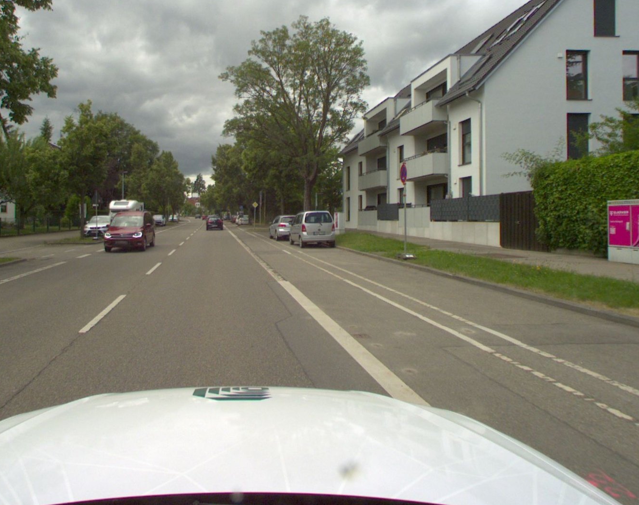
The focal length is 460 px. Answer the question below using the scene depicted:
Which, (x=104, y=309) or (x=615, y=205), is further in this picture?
(x=615, y=205)

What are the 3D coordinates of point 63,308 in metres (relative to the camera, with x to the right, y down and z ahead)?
(-4.35, 0.97, 7.30)

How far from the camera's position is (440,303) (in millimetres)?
8516

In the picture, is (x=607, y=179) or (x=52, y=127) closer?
(x=607, y=179)

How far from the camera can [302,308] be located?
7.66 meters

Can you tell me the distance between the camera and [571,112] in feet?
78.4

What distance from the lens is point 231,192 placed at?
250 ft

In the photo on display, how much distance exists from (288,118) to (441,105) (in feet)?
40.6

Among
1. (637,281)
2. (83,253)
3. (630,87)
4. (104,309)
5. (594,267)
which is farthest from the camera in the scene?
(630,87)

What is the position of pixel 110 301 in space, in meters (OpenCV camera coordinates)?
(-3.80, 0.89, 7.94)

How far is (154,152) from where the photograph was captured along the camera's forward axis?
193 feet

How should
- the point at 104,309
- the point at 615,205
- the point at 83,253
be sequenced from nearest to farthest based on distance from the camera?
the point at 104,309 < the point at 615,205 < the point at 83,253

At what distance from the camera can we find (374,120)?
39.1 m

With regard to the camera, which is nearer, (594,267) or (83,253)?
(594,267)

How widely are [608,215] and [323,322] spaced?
432 inches

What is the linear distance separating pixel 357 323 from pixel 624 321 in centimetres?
350

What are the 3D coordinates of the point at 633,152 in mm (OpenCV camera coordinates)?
(7956, -2666, 13968)

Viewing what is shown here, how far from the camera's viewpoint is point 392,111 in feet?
112

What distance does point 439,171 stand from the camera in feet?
85.3

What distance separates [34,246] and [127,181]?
94.6 feet

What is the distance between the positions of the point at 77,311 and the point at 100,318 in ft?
2.78

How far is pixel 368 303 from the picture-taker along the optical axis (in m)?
8.28

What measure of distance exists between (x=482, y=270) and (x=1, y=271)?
12.6m
